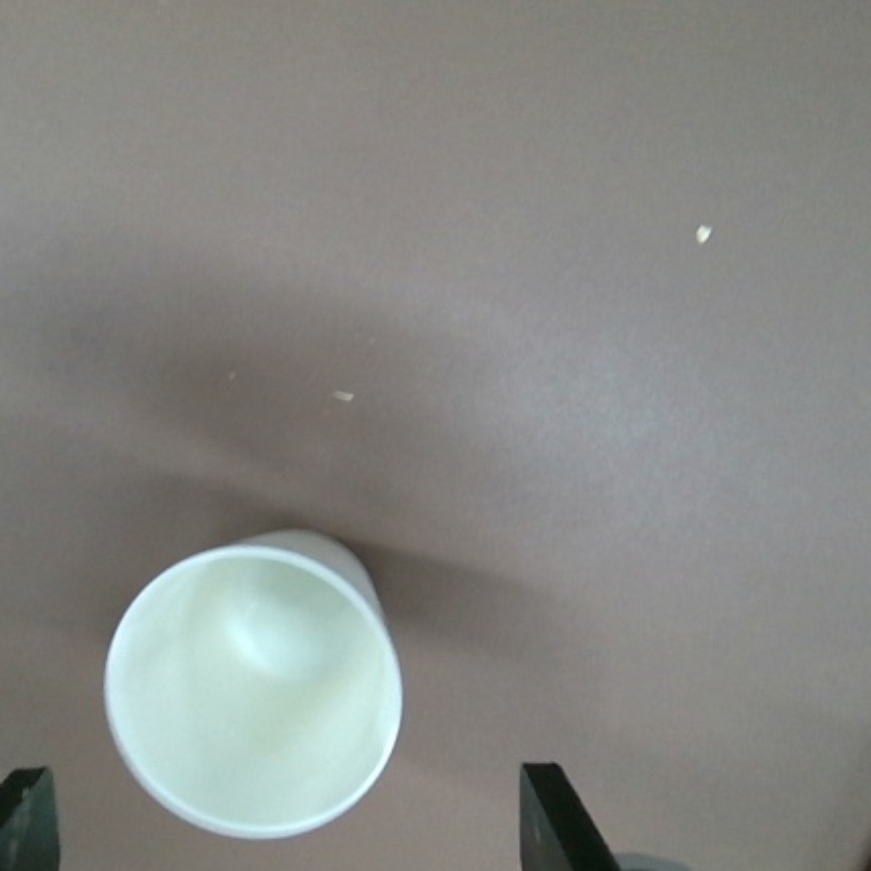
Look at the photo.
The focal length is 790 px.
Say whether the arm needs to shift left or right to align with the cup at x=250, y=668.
left
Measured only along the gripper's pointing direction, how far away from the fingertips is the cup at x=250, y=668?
roughly 10.9 centimeters
